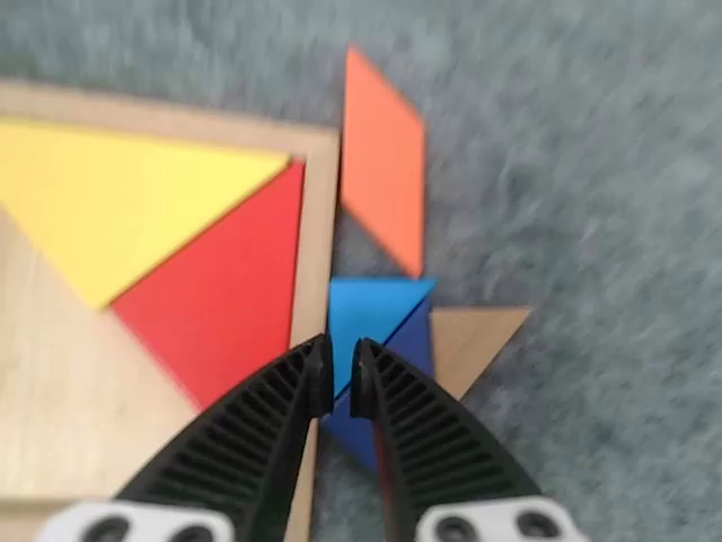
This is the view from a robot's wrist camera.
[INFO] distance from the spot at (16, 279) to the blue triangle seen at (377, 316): 10.3 centimetres
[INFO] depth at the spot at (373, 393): 11.2 centimetres
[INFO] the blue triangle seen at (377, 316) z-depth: 15.5 centimetres
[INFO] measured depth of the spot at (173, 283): 14.5 centimetres
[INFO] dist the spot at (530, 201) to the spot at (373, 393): 9.9 centimetres
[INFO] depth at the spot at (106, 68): 15.5 centimetres
